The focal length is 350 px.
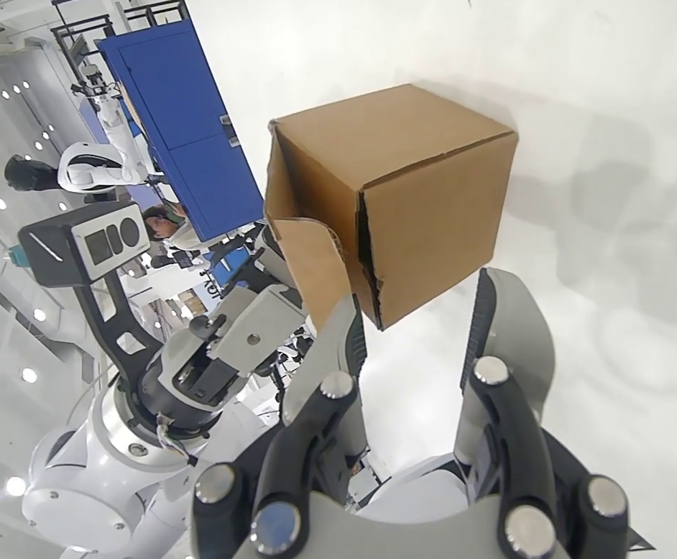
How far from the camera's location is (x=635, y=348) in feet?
0.442

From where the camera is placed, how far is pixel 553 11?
109 millimetres

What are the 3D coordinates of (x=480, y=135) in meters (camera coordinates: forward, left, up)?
(0.135, -0.058, 0.059)

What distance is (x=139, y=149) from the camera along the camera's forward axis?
1.834 m

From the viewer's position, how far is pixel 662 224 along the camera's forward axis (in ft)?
0.349

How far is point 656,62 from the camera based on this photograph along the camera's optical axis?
0.090 meters

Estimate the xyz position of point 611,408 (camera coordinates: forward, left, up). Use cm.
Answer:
(16.1, -14.7, -6.9)

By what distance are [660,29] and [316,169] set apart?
0.374 ft

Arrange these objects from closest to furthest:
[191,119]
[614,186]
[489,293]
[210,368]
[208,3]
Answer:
[489,293], [614,186], [210,368], [208,3], [191,119]

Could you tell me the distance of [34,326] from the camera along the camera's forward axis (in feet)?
15.314

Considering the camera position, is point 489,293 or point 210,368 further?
point 210,368

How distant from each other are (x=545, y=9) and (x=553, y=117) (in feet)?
0.120

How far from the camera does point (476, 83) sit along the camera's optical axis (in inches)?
5.91

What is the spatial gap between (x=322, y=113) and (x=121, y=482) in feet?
0.825

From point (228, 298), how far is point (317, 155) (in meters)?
0.131

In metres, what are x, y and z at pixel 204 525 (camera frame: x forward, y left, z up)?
(0.065, 0.025, -0.046)

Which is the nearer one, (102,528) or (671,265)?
(671,265)

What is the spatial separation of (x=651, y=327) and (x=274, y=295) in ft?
0.524

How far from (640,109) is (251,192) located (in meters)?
1.249

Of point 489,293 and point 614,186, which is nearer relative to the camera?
point 489,293

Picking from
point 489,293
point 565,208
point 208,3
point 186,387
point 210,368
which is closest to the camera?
point 489,293

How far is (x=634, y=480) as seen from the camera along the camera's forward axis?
16.7cm

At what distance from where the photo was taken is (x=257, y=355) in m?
0.158
